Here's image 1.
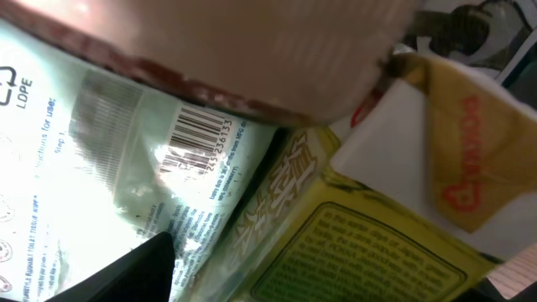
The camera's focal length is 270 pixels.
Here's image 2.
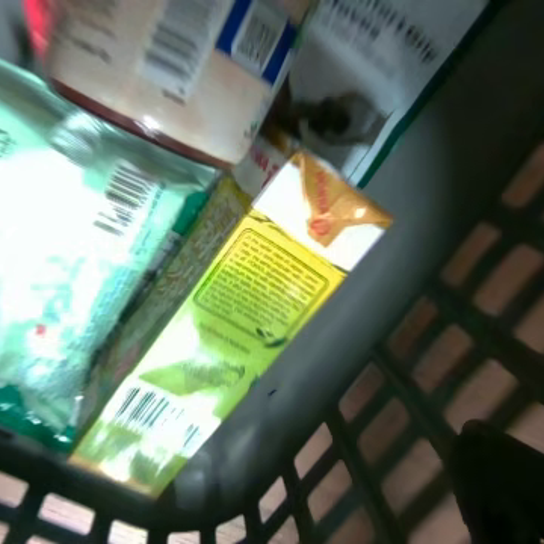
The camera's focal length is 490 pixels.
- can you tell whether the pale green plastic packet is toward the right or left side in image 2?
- left
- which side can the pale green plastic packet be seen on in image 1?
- left
